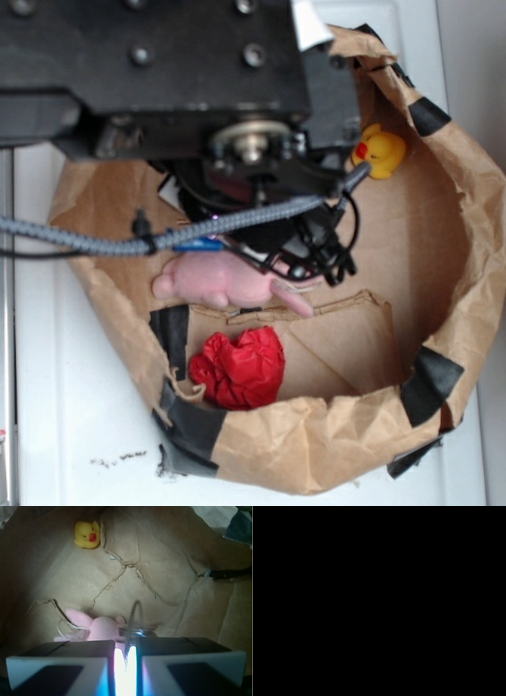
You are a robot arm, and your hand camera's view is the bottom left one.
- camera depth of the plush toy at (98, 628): 13 centimetres
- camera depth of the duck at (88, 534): 15 centimetres
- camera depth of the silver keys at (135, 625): 17 centimetres
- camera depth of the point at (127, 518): 17 centimetres
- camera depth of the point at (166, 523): 16 centimetres
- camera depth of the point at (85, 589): 17 centimetres
